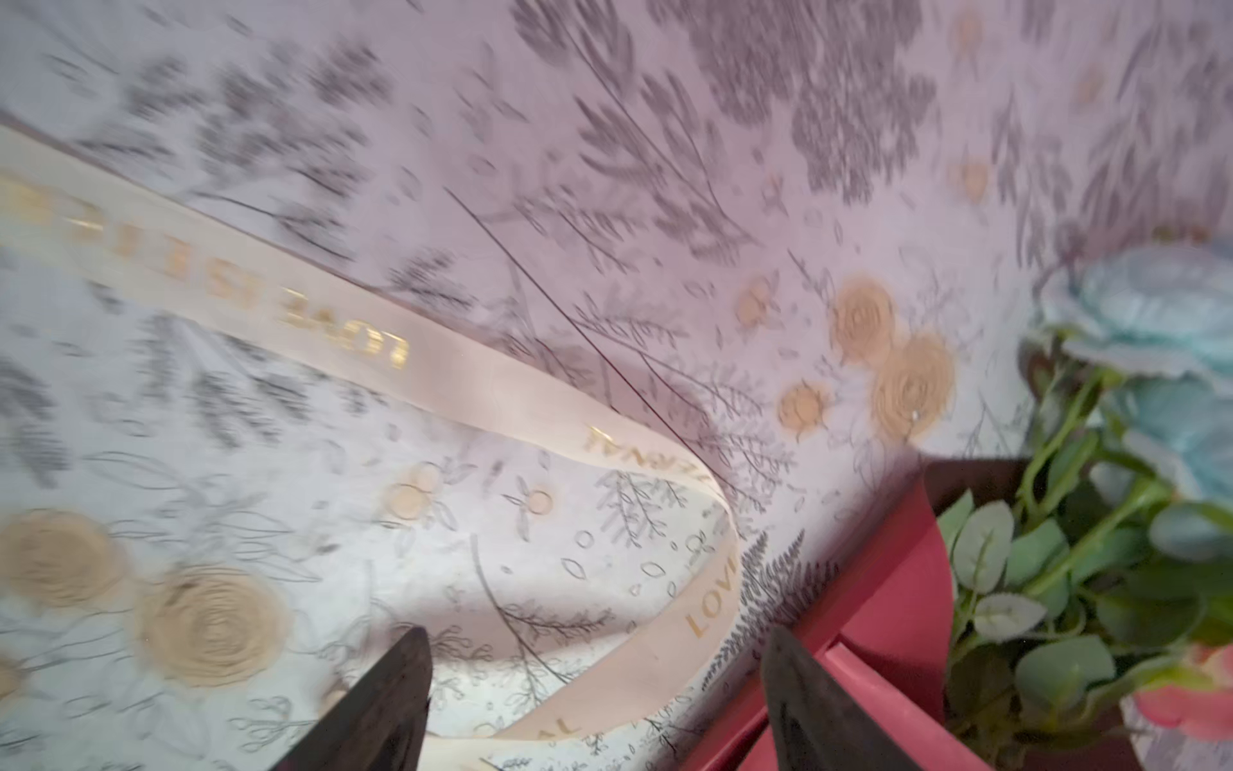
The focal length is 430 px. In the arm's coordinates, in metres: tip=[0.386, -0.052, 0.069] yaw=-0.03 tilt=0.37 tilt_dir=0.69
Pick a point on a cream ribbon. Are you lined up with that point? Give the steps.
Cream ribbon: pixel (113, 247)
Going straight down, the gripper lands at: (546, 520)
Gap right in the image: about -0.104 m
Gap up in the image: about 0.082 m
Image right, in the arm's axes = (cos(yaw), sin(yaw)) = (cos(-0.03), sin(-0.03)) = (1.000, -0.030)
Image up, in the arm's axes = (-sin(yaw), cos(yaw)) = (0.030, 1.000)
Move = gap right * image right + gap up * image up = -0.104 * (1.000, -0.030) + 0.082 * (0.030, 1.000) = (-0.102, 0.085) m
New position = tip + move = (0.386, -0.052) + (-0.102, 0.085) = (0.284, 0.033) m
Length of the move = sqrt((-0.102)^2 + 0.085^2) = 0.133 m
Lined up (within 0.02 m)? 0.133 >= 0.02, so no
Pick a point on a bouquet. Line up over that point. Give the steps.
Bouquet: pixel (1093, 566)
Going straight down, the gripper lands at: (546, 520)
Gap right in the image: about 0.241 m
Gap up in the image: about -0.038 m
Image right, in the arm's axes = (cos(yaw), sin(yaw)) = (cos(-0.03), sin(-0.03)) = (1.000, -0.030)
Image up, in the arm's axes = (-sin(yaw), cos(yaw)) = (0.030, 1.000)
Move = gap right * image right + gap up * image up = 0.241 * (1.000, -0.030) + (-0.038) * (0.030, 1.000) = (0.240, -0.045) m
New position = tip + move = (0.386, -0.052) + (0.240, -0.045) = (0.626, -0.097) m
Length of the move = sqrt(0.240^2 + (-0.045)^2) = 0.244 m
Lined up to begin with (within 0.02 m)? 0.244 >= 0.02, so no
